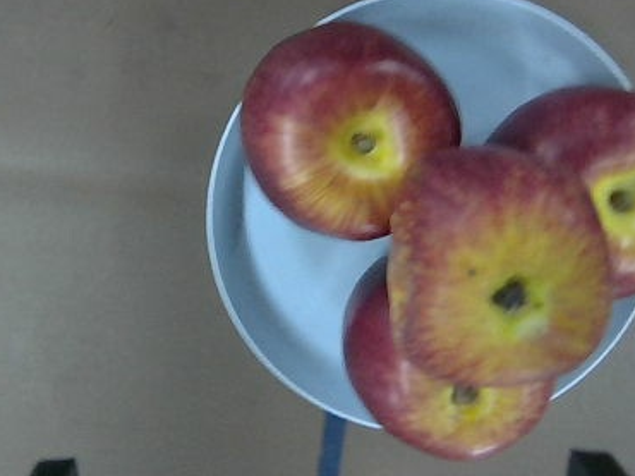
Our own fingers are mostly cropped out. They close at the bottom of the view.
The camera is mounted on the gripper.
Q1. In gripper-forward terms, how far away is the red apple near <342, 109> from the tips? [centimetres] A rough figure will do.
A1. About 11 cm along the axis.

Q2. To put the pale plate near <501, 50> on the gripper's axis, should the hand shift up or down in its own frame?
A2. Move the gripper up.

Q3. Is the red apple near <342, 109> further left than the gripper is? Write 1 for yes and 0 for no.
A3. 0

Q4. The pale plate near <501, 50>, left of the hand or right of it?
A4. I'm going with right.

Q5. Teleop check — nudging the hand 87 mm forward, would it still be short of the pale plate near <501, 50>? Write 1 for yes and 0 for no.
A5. 1

